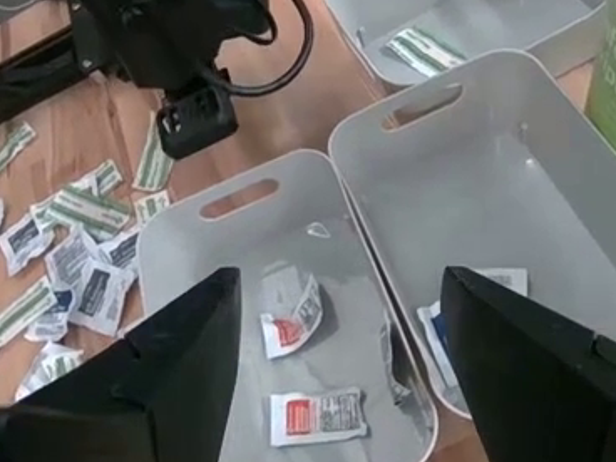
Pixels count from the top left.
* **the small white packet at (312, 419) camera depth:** 34 centimetres.
